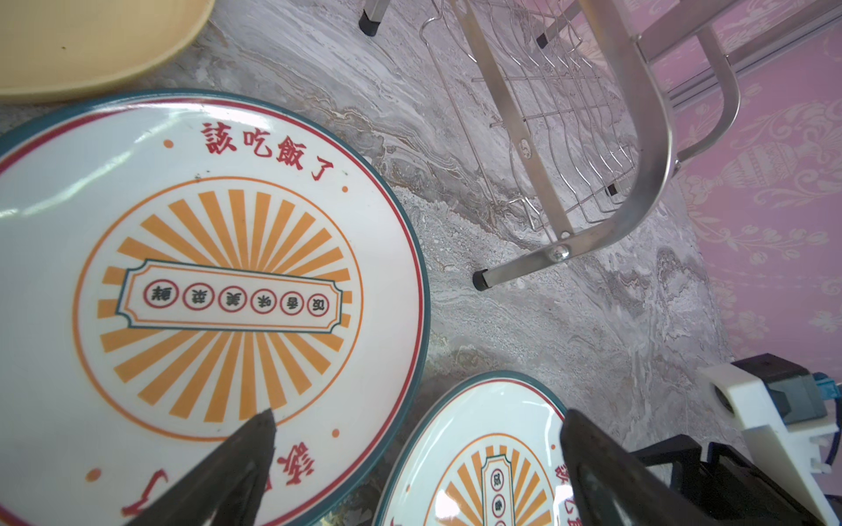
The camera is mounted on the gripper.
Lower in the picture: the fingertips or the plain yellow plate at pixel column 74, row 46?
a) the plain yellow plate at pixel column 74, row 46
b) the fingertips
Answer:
b) the fingertips
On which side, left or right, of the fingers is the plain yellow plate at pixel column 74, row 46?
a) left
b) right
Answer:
a) left
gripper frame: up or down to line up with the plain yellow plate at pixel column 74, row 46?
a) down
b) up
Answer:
b) up
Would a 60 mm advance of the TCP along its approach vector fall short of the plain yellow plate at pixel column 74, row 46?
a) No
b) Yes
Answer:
b) Yes
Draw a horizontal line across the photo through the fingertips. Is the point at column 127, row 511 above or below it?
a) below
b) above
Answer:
a) below
